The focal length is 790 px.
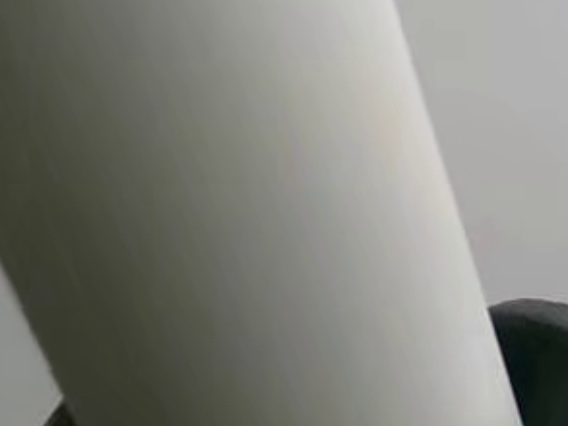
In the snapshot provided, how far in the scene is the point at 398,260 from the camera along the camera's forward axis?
0.058 metres

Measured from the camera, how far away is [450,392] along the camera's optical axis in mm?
59

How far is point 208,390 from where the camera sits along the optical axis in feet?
0.184

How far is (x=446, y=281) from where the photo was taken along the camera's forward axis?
0.198ft

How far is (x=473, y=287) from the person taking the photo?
6.3 centimetres

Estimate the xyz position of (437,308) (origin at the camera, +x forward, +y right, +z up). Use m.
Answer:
(0.060, 0.012, -0.007)

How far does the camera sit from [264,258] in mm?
56

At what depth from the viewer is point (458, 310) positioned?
61 mm

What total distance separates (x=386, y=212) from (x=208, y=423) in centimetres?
2.0

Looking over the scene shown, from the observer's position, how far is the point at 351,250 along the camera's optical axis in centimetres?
5.7

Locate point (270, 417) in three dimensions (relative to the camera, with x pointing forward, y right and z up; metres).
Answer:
(0.056, -0.001, -0.015)

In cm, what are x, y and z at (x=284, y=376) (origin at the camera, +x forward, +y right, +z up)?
(5.6, 0.0, -1.2)

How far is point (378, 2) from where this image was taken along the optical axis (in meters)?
0.062
